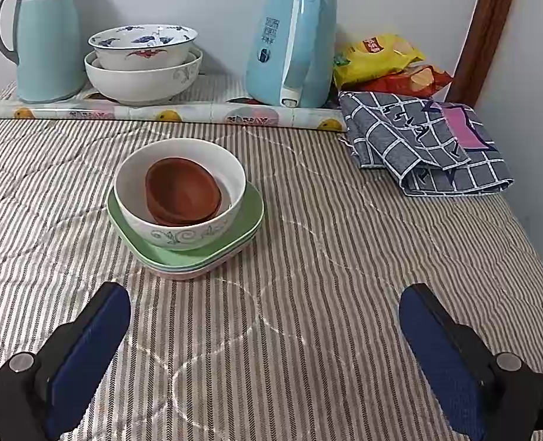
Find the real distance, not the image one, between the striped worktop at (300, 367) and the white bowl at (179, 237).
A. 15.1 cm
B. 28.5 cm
A.
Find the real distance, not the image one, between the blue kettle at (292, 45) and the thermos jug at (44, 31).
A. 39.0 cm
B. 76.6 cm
A.
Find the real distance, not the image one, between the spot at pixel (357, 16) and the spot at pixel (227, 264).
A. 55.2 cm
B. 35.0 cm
A.
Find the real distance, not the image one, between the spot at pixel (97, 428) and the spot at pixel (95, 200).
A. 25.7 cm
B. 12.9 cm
A.
